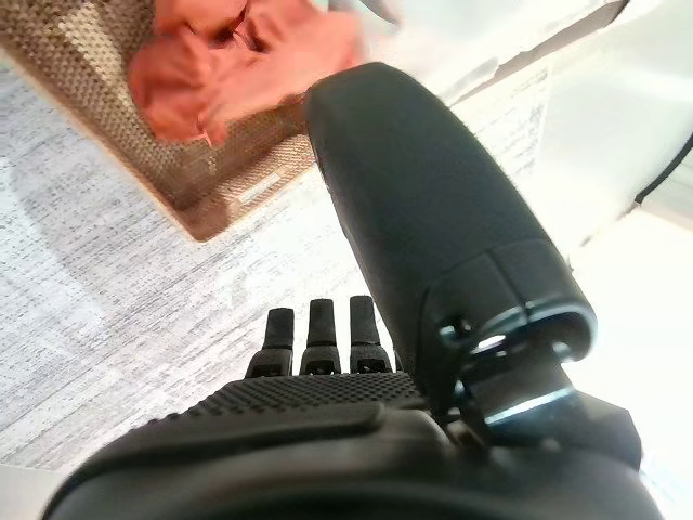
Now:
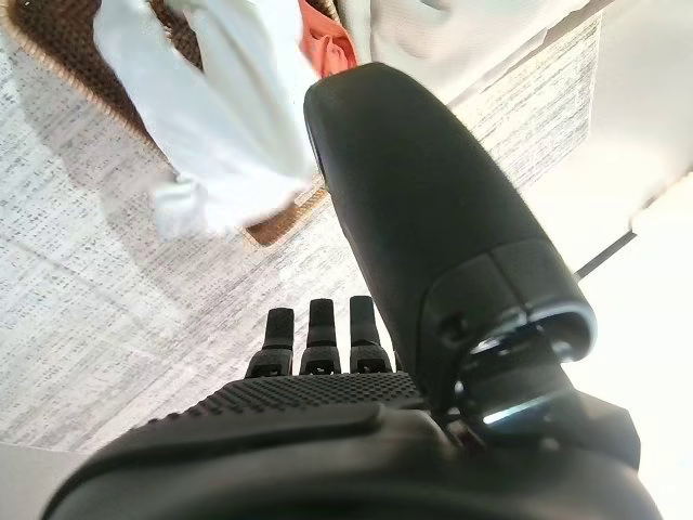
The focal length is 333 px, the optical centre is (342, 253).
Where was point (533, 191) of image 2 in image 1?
hidden
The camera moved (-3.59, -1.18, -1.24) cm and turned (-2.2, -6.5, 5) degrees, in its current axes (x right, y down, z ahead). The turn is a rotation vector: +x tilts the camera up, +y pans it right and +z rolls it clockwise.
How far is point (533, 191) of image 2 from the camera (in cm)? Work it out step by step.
In image 1: hidden, so can't triangulate
Depth ~ 161.1 cm
